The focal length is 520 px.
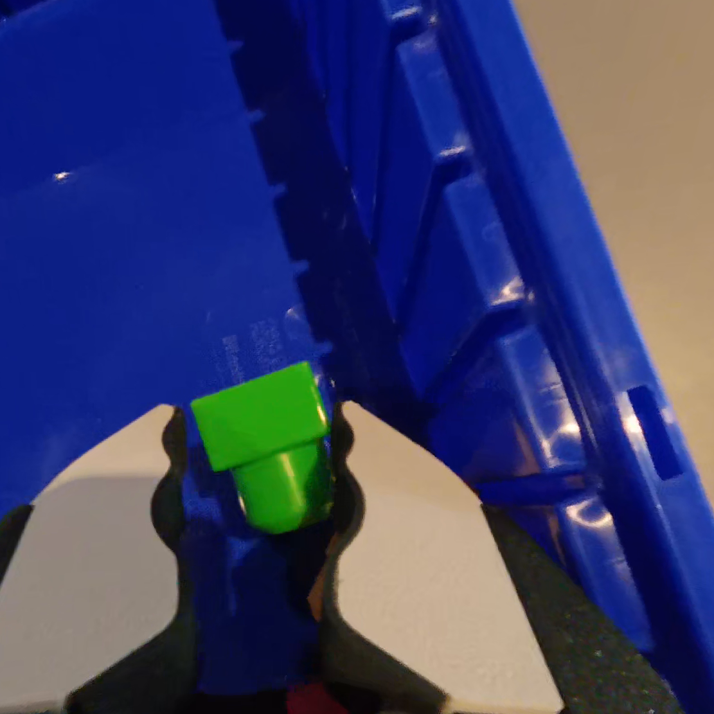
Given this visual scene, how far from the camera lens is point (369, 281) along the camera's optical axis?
203 mm

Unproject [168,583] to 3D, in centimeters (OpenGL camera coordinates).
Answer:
(-2.8, -3.4, -6.8)

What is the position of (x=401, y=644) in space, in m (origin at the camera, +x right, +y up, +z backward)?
(0.006, -0.038, -0.064)

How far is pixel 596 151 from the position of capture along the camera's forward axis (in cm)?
22.3

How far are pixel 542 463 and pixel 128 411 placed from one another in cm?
15.0

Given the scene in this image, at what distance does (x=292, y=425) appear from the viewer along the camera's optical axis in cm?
12.8

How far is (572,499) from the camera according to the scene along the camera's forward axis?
96 mm

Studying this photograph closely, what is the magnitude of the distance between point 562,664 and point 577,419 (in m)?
0.046

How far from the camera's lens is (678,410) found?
7.71 inches

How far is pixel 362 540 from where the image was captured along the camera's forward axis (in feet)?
0.267

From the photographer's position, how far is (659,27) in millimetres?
236

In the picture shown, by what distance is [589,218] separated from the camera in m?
0.103

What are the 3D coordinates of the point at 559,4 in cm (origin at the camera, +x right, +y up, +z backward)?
(6.9, 12.4, -24.0)

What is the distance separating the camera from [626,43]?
23.5 centimetres
